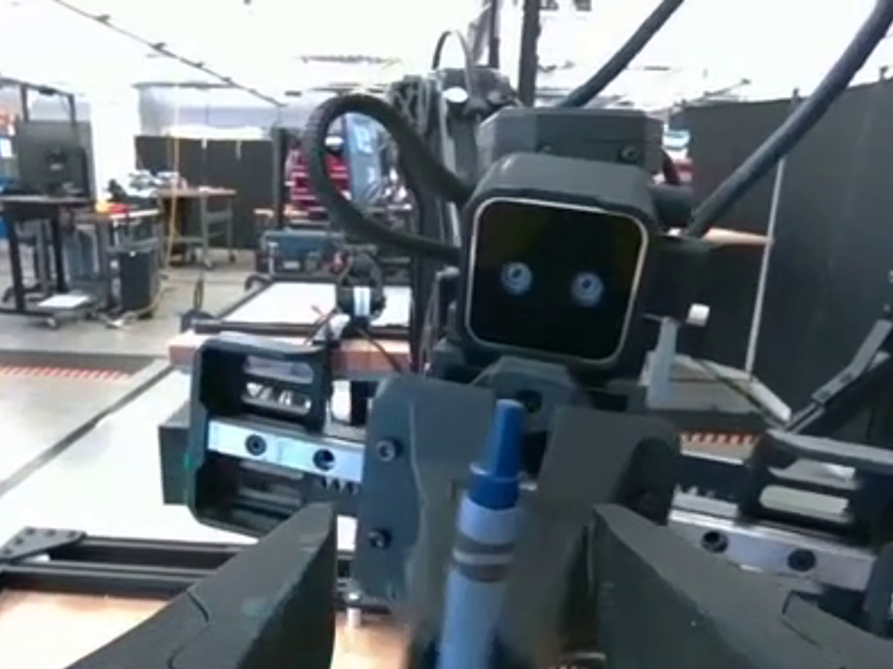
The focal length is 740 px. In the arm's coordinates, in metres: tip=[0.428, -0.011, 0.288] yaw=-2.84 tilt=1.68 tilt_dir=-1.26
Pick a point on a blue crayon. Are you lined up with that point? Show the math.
Blue crayon: at (472, 579)
Going straight down, the gripper lands at: (467, 662)
Offset right in the image ~ 0.001 m
Offset up in the image ~ 0.011 m
Image right, in the arm's axes = (cos(yaw), sin(yaw)) = (cos(-2.84), sin(-2.84)) = (-0.955, -0.297)
Image up, in the arm's axes = (-sin(yaw), cos(yaw)) = (0.297, -0.955)
Move = offset right * image right + offset up * image up = 0.001 * (-0.955, -0.297) + 0.011 * (0.297, -0.955) = (0.002, -0.011) m
Goal = tip + move = (0.428, -0.011) + (0.002, -0.011) = (0.430, -0.022) m
Length of the move = sqrt(0.002**2 + (-0.011)**2) = 0.011 m
Lined up (within 0.02 m)? 0.011 < 0.02, so yes
